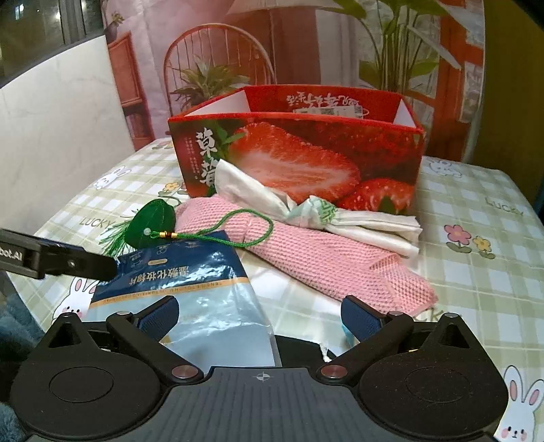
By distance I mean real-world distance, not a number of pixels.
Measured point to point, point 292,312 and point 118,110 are 1194 mm apart.
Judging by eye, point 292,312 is 213 mm from the camera.
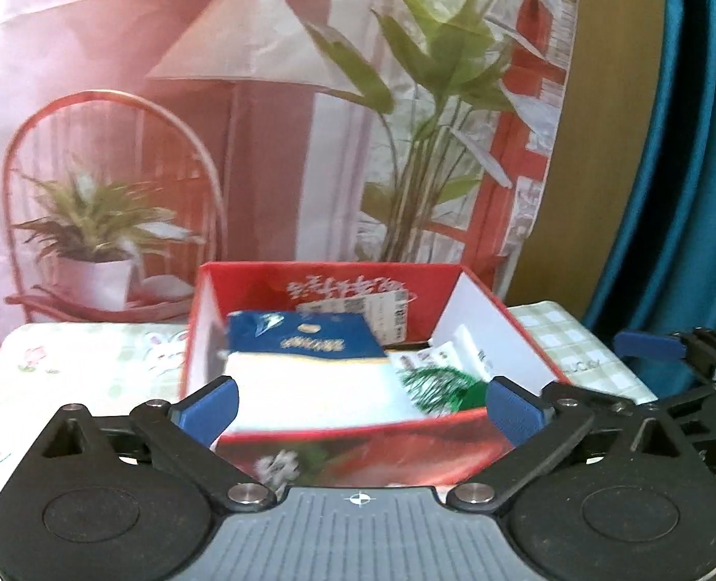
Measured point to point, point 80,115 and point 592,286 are 1010 mm apart.
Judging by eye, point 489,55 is 462 mm from the camera.
